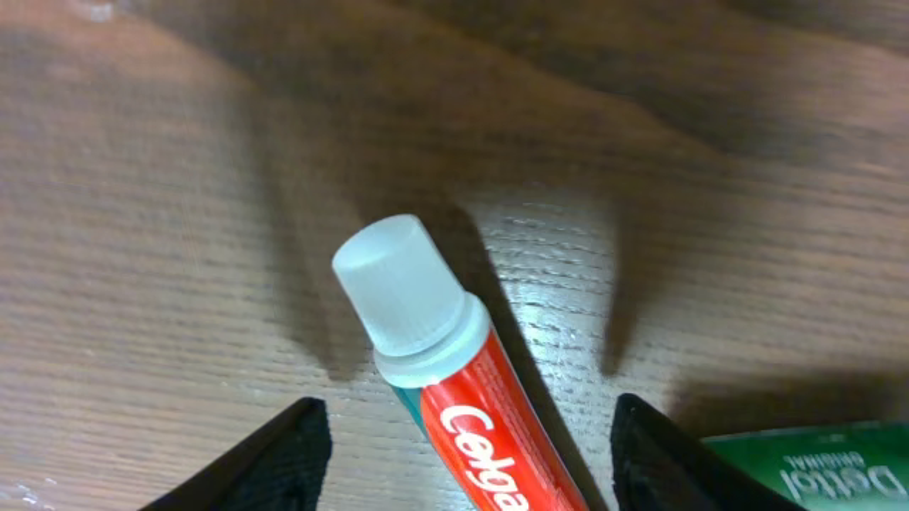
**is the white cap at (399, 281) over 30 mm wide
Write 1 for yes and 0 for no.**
0

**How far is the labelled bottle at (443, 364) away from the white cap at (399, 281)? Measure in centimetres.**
About 1.6 cm, straight-line.

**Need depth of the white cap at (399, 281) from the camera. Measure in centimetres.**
It's 7.4 cm away.

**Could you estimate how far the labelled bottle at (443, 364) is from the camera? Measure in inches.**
Roughly 3.0 in.

